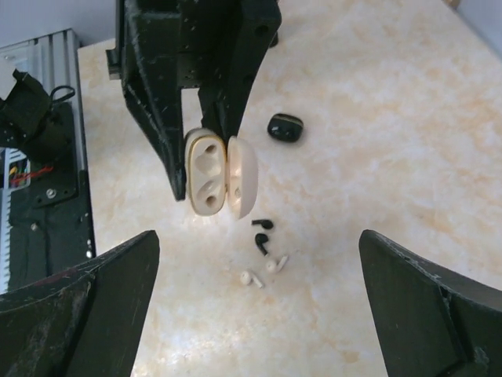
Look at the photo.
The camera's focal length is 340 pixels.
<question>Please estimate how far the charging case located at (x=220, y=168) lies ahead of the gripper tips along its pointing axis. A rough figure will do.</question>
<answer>Around 6cm to go.</answer>
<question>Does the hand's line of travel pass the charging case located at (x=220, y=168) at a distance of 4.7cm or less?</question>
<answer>yes</answer>
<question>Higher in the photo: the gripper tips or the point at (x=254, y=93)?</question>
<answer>In the photo, the point at (x=254, y=93) appears higher than the gripper tips.</answer>
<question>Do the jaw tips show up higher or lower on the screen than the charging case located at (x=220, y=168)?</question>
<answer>In the frame, the jaw tips appear lower than the charging case located at (x=220, y=168).</answer>
